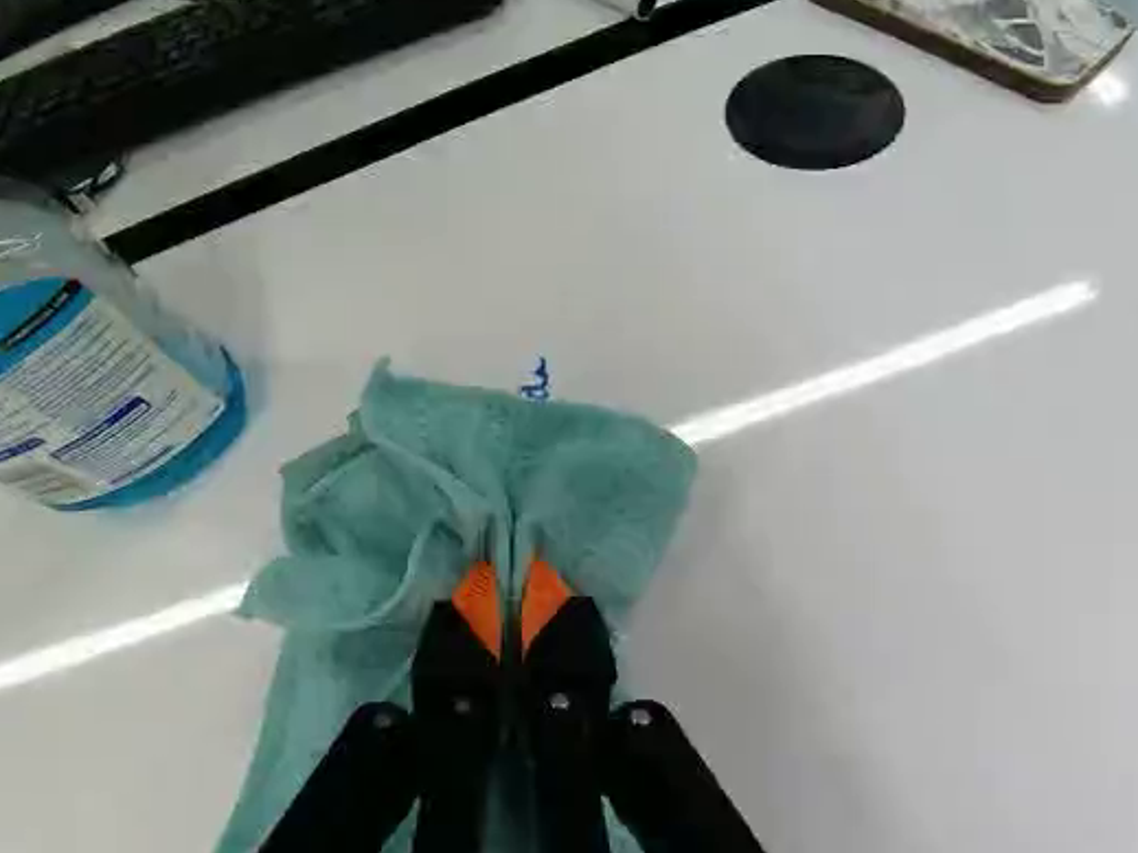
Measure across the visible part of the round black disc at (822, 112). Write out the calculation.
True size ~ 9.1 cm
Opposite edges: (726, 112), (904, 112)
Apparent size = 904 - 726 = 178 px
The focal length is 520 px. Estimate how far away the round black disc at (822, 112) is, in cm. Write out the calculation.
Distance from the camera = focal length * true size / apparent size = 520 * 9.1 / 178 = 26.6 cm
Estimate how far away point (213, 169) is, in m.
0.344
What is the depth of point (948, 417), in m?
0.215
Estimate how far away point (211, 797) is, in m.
0.210
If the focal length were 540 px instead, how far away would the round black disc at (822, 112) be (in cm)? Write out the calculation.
Distance from the camera = focal length * true size / apparent size = 540 * 9.1 / 178 = 27.6 cm
